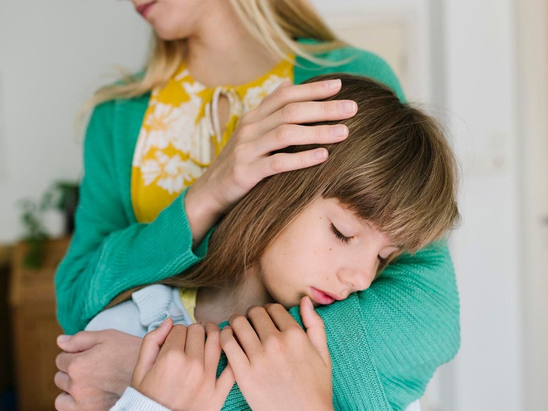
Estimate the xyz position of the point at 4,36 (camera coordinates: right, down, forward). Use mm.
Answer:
(-2226, -1398, 4232)

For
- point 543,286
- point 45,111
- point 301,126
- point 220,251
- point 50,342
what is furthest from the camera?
point 45,111

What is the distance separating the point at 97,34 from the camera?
13.8 ft

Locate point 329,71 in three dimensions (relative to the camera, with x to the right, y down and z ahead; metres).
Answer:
(0.11, -0.27, 1.06)

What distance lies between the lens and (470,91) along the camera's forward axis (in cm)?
303

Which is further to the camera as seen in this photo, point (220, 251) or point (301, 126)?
point (220, 251)

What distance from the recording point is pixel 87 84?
4.27 metres

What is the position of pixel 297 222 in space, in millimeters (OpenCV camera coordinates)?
(39, 28, 881)

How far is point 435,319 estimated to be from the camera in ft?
2.78

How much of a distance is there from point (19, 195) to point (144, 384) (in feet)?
13.8

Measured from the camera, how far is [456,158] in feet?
3.44

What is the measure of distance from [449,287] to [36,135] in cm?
415

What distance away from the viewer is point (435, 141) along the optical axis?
952mm

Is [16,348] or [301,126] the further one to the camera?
[16,348]

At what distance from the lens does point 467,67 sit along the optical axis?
3035mm

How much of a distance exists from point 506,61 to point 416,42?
0.80m

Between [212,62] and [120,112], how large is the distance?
0.77 ft

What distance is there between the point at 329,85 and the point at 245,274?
370mm

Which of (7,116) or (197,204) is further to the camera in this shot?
(7,116)

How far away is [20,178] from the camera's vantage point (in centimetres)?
433

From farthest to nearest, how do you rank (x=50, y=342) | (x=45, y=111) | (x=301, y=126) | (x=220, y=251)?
1. (x=45, y=111)
2. (x=50, y=342)
3. (x=220, y=251)
4. (x=301, y=126)

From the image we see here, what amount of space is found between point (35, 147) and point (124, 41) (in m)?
1.16

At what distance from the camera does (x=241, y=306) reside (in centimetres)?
96
